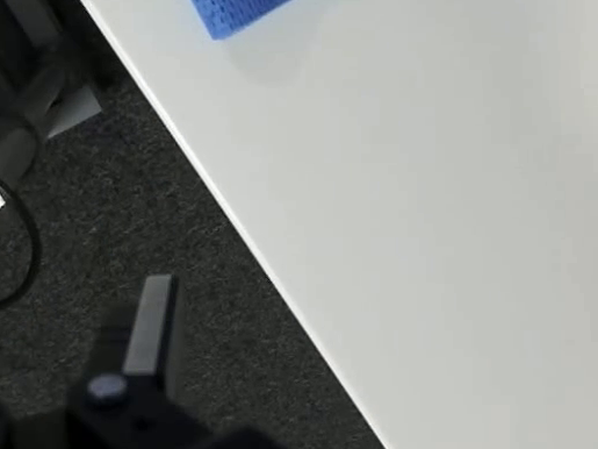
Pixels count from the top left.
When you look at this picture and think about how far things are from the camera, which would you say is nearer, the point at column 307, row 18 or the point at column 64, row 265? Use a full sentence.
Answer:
In the comparison between the point at column 307, row 18 and the point at column 64, row 265, the closer to the camera is the point at column 307, row 18.
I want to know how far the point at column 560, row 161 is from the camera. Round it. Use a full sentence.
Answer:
Looking through the camera, the point at column 560, row 161 is about 0.36 metres away.
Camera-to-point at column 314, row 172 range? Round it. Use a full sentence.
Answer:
From the viewpoint of this photo, the point at column 314, row 172 is 0.35 metres away.
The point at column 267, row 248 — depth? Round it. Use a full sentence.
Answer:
Measured from the camera, the point at column 267, row 248 is 0.36 metres away.
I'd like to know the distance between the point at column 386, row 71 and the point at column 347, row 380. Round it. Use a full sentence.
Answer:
The 3D distance between the point at column 386, row 71 and the point at column 347, row 380 comes to 0.14 metres.
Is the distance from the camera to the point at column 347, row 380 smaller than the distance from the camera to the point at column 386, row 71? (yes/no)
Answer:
no
